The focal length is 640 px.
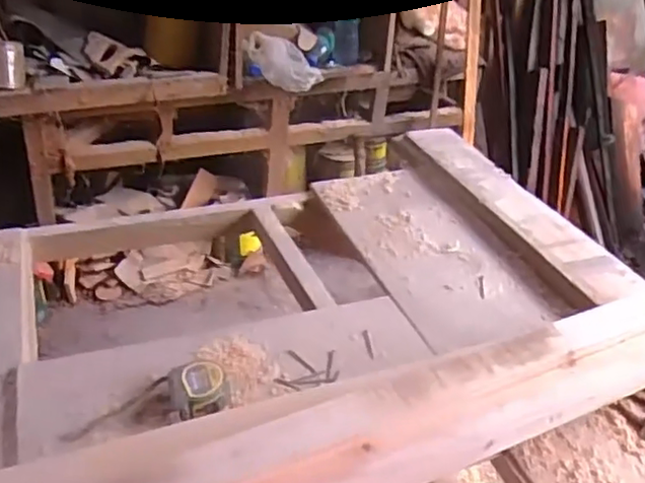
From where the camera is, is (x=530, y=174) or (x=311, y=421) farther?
(x=530, y=174)

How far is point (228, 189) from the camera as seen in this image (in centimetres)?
241.7

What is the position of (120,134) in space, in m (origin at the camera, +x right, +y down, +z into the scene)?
(-0.659, -0.348, 2.074)

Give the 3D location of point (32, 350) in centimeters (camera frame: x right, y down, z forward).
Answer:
(-39.1, 14.7, 86.1)

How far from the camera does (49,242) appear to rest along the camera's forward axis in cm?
214.8

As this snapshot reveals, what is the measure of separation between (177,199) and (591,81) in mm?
1776

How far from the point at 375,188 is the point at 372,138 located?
46.38 inches

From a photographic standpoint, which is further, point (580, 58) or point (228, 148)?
point (580, 58)

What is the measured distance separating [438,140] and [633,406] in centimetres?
74.7

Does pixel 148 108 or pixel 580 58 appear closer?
pixel 148 108

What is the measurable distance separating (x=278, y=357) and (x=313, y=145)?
5.344 feet

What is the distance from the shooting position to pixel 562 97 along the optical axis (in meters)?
2.639

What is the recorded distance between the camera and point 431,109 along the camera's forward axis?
7.884 ft

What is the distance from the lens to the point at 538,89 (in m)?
2.626

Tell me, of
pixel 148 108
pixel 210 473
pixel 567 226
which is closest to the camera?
pixel 210 473

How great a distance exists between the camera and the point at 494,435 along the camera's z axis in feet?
2.058

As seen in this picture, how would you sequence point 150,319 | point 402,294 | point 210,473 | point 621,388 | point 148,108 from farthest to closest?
1. point 150,319
2. point 148,108
3. point 402,294
4. point 621,388
5. point 210,473

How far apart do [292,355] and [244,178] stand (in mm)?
1625

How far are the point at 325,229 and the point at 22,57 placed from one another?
40.76 inches

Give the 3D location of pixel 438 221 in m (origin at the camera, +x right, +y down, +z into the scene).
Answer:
(0.209, -0.036, 1.147)

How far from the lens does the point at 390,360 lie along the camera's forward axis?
847 millimetres

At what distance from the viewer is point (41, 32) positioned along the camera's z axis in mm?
1819

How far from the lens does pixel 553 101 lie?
2630 millimetres
